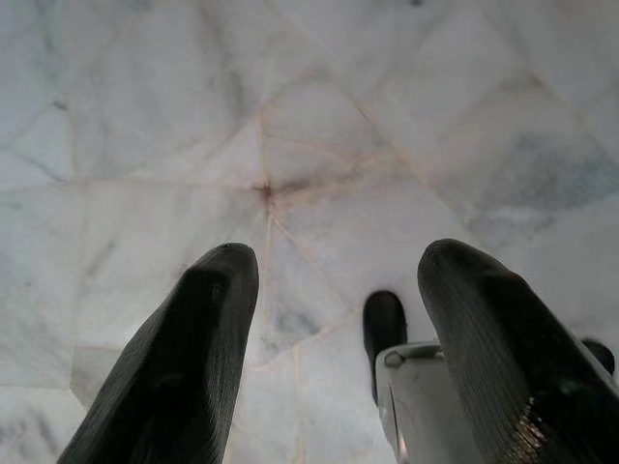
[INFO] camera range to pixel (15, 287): 79.6 cm
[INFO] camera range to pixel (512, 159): 65.9 cm
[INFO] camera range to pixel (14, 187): 83.5 cm
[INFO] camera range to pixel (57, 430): 75.9 cm
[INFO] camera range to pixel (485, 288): 7.2 cm
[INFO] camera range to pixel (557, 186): 64.7 cm
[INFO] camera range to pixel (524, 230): 65.0 cm
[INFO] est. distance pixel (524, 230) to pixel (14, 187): 101.4 cm
